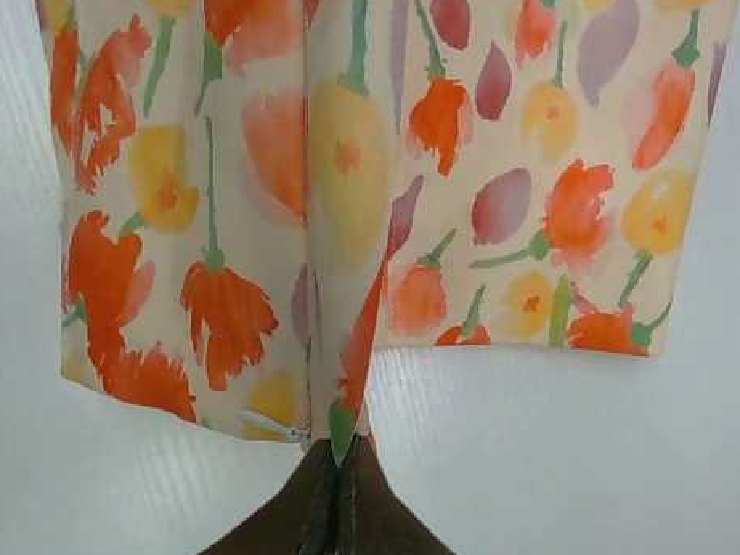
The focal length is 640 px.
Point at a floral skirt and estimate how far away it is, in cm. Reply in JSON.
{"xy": [439, 217], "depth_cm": 23.4}
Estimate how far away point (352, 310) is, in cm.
13.7
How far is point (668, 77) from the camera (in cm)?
23.8
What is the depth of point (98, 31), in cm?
19.9
